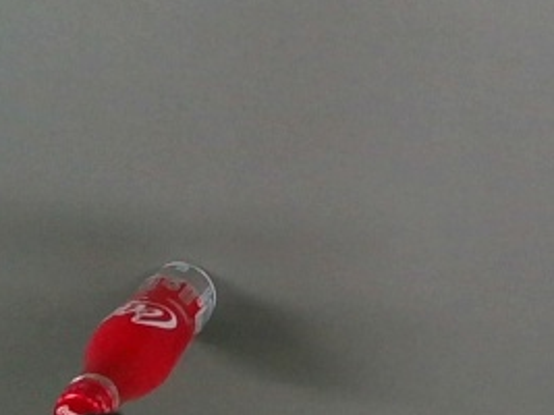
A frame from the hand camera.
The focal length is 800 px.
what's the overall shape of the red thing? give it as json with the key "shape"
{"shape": "roughly cylindrical, narrowing at one end"}
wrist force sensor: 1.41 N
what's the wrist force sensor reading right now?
the wrist force sensor reads 1.41 N.
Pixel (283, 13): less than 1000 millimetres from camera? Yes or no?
yes
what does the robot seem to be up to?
it may be about to pick up the red bottle, but nothing in view makes the task certain.
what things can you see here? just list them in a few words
a red coca-cola bottle, a plain grey surface
